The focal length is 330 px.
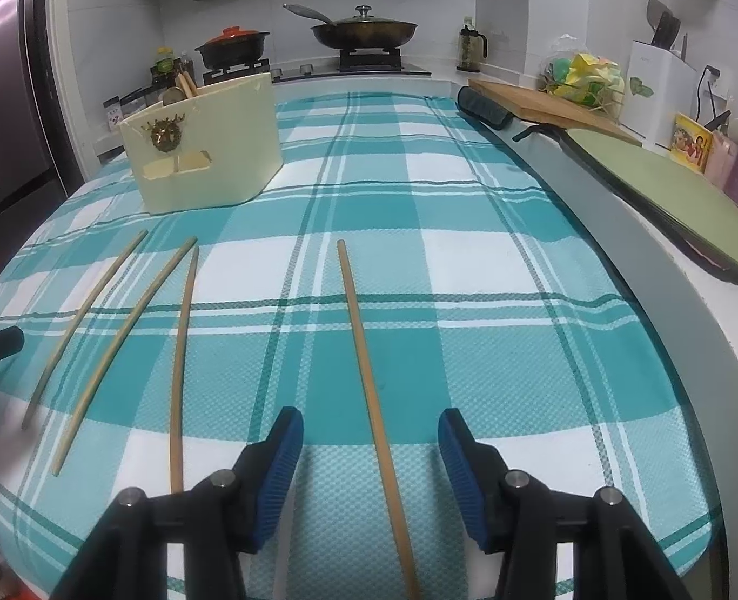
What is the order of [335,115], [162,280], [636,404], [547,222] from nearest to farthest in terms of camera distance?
1. [636,404]
2. [162,280]
3. [547,222]
4. [335,115]

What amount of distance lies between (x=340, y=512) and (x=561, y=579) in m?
0.10

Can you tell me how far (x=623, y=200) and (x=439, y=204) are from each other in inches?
6.53

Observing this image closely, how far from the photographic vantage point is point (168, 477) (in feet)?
0.41

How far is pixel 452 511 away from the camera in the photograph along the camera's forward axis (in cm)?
11.5

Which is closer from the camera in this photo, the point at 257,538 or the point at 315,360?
the point at 257,538

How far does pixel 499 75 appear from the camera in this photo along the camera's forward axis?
0.81 meters

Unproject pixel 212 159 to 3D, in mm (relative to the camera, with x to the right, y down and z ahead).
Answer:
(-151, -140, 277)

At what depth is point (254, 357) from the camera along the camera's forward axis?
17.9 cm

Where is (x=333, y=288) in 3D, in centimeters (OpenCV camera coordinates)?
(-2.3, -0.7, 21.6)

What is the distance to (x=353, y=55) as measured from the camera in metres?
0.81

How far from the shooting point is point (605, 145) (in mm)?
272

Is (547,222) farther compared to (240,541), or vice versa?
(547,222)

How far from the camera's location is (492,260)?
23.3cm

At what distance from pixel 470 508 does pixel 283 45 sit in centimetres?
145.0

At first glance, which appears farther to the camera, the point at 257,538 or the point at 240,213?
the point at 240,213

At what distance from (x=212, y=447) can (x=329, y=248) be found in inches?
6.44

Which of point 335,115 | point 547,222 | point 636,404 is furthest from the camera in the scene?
point 335,115

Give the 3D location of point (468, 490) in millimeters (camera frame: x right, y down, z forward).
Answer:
(29, 54, 81)

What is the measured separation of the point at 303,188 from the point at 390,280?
17.1 cm

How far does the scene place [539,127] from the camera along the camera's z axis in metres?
0.31

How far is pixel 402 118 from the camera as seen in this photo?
0.53 metres

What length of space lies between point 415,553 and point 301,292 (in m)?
0.17
